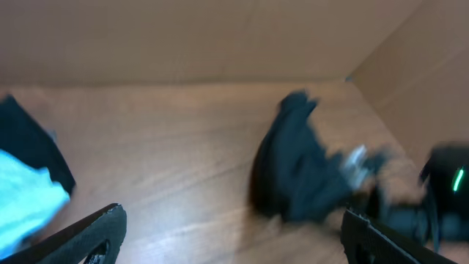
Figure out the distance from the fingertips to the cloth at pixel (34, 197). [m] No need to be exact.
That's about 0.32 m.
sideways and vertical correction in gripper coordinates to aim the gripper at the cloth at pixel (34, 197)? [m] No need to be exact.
It's 0.25 m left and 0.13 m down in the gripper's frame.
